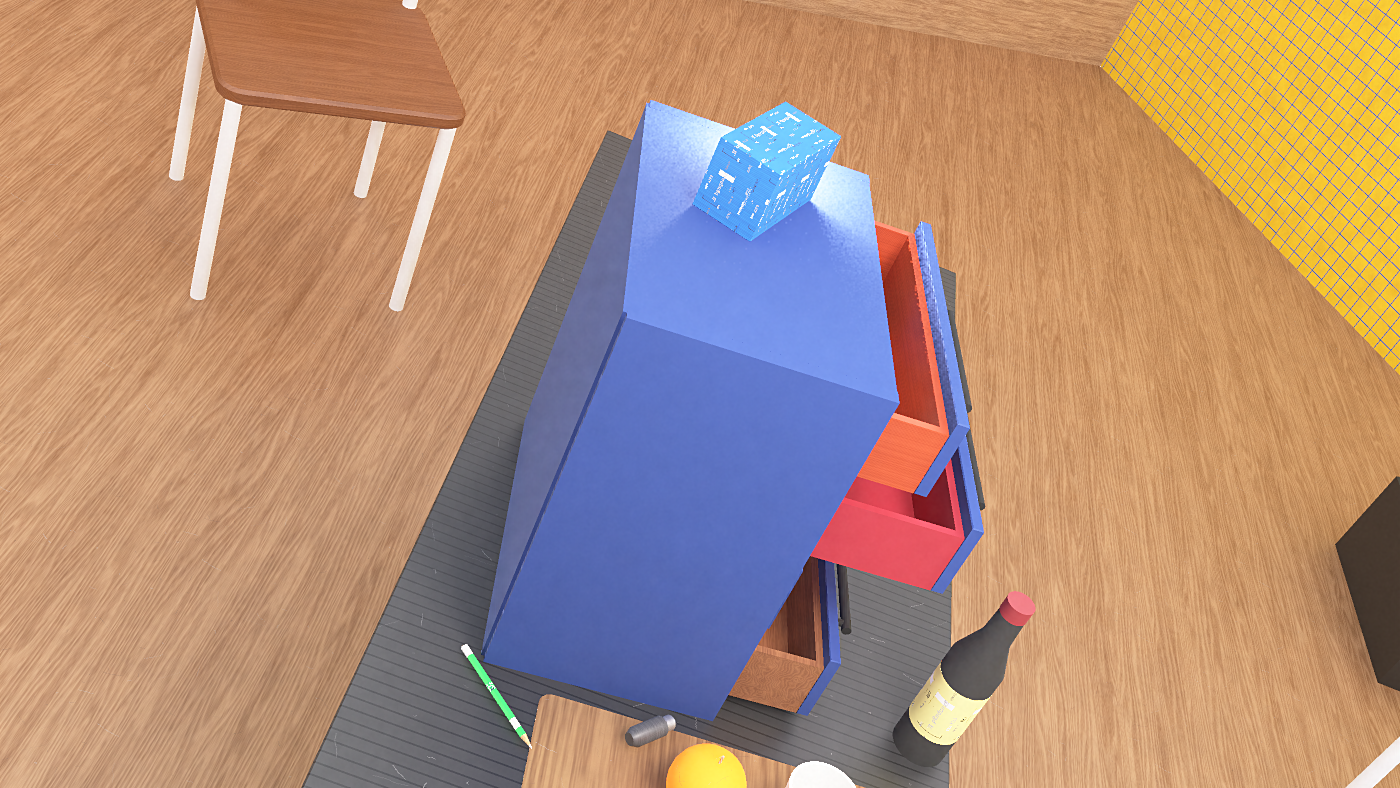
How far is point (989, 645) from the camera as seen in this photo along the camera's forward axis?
1439mm

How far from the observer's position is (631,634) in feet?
4.590

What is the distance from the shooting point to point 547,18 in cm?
412.1

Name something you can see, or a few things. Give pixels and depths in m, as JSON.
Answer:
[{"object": "bottle", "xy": [960, 685], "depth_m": 1.458}, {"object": "box", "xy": [765, 170], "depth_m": 1.290}]

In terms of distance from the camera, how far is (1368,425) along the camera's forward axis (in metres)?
4.041

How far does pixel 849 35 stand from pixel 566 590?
377.8cm

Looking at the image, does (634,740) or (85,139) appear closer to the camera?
(634,740)

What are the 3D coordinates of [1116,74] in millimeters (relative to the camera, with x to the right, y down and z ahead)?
(1548, -1187, 5415)

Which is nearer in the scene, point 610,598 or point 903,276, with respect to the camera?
point 610,598

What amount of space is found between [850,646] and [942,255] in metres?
2.409

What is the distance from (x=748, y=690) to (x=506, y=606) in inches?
10.79

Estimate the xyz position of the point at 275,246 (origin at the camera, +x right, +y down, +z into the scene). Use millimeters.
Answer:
(-849, -295, 2915)

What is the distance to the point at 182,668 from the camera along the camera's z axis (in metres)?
2.109

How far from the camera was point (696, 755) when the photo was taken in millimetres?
1350

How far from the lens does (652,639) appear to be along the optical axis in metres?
1.403

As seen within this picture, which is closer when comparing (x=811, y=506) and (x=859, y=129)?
(x=811, y=506)

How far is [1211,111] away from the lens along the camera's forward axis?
5018 mm

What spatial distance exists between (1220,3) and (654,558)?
4.354 m
